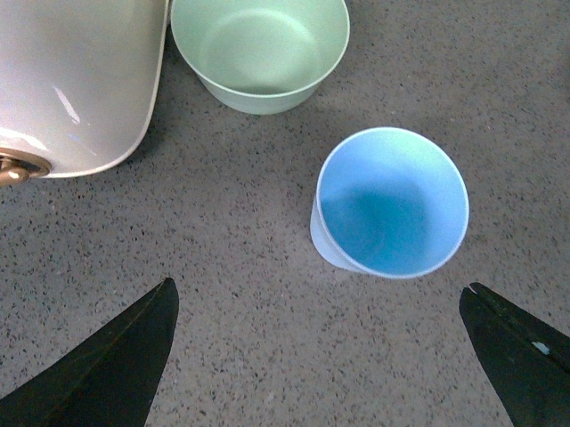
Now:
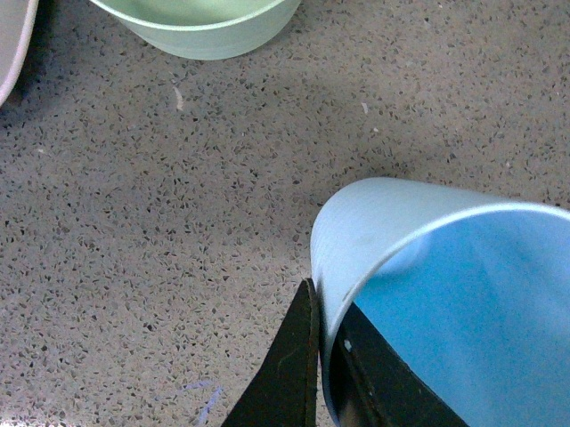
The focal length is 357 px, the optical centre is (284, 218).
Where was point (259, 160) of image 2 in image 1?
[303, 178]
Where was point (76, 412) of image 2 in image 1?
[188, 358]
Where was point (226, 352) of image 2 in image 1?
[292, 309]
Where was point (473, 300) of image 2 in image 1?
hidden
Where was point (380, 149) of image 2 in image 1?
hidden
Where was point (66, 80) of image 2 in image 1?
[168, 130]
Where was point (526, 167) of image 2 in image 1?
[477, 175]
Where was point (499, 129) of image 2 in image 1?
[456, 151]
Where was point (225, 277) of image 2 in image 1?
[287, 257]
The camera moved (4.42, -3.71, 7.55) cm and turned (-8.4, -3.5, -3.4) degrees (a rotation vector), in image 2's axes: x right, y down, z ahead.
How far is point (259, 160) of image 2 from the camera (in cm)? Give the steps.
In image 1: (303, 178)
Lens distortion: small
Corrected for the turn = (303, 178) rotated by (8.4, 3.5, 3.4) degrees = (330, 125)
Shift in x = 330 - 259 = 71 px
Pixels from centre = 330 - 284 = 46 px
Depth = (focal length * move right - pixels from centre * move ahead) / shift = (357 * 4.42 - 46 * 7.55) / 71 = (1577.94 - 347.3) / 71 = 1230.64 / 71 = 17.3 cm
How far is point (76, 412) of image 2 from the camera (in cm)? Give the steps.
In image 1: (188, 358)
Lens distortion: small
Corrected for the turn = (188, 358) rotated by (8.4, 3.5, 3.4) degrees = (209, 294)
Shift in x = 209 - 76 = 133 px
Pixels from centre = 209 - 284 = -75 px
Depth = (focal length * move right - pixels from centre * move ahead) / shift = (357 * 4.42 - (-75) * 7.55) / 133 = (1577.94 - (-566.25)) / 133 = 2144.19 / 133 = 16.1 cm
